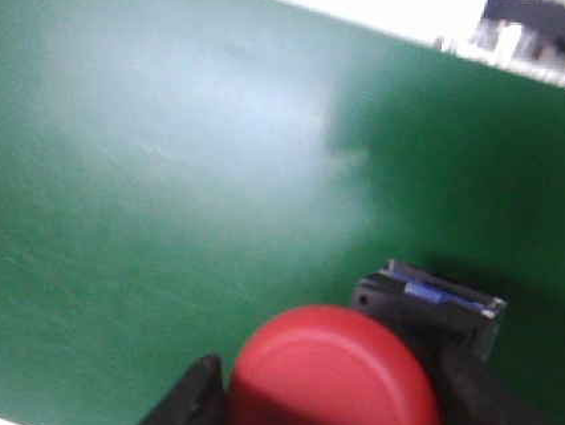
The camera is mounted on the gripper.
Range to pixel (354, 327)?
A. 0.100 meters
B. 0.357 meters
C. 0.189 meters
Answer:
A. 0.100 meters
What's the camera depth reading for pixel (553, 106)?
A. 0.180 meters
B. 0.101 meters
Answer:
A. 0.180 meters
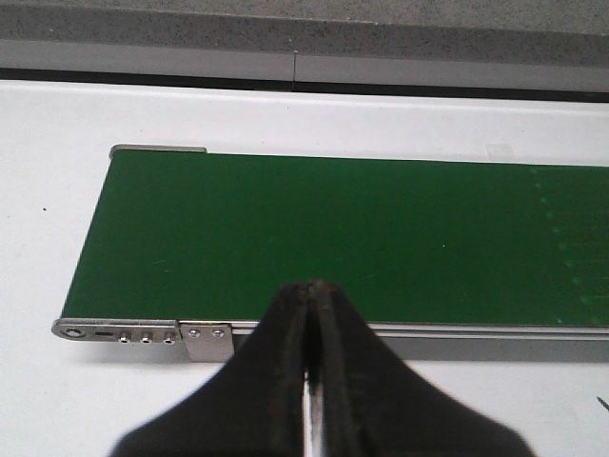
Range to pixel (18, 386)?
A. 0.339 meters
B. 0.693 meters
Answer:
A. 0.339 meters
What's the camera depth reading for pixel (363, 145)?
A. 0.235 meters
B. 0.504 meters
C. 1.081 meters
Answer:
B. 0.504 meters
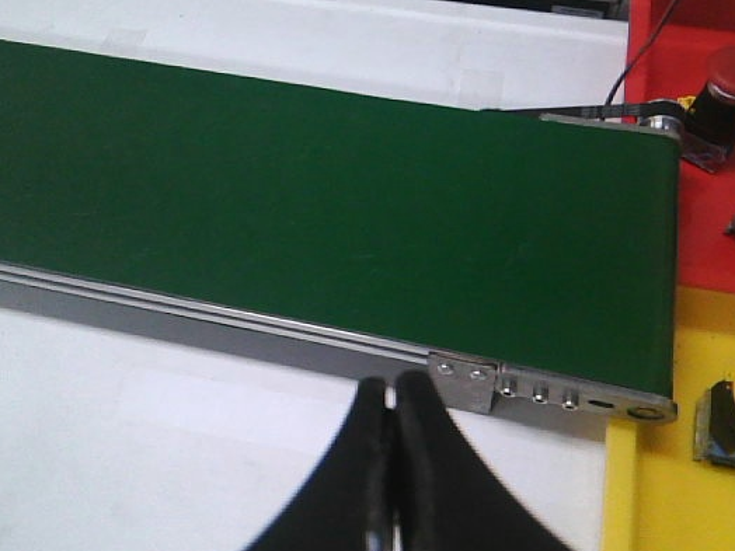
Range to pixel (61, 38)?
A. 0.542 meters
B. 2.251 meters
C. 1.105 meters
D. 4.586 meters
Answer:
A. 0.542 meters
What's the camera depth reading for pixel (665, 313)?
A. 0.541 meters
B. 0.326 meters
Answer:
B. 0.326 meters
